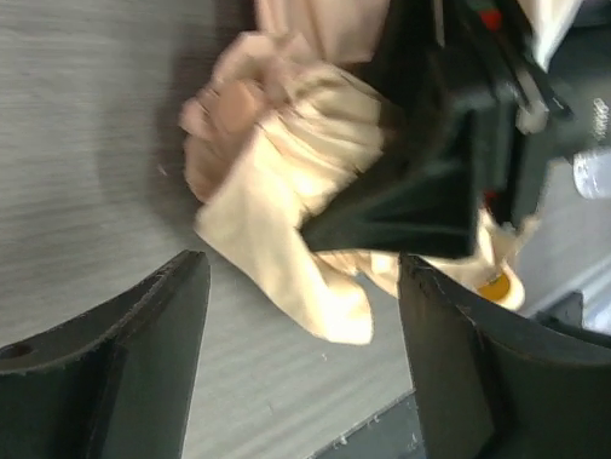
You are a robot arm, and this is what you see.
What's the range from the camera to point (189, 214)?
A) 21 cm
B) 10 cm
A
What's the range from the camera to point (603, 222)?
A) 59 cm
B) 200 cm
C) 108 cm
A
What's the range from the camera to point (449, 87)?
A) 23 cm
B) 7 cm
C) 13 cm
C
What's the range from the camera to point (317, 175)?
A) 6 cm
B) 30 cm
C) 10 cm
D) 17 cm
D
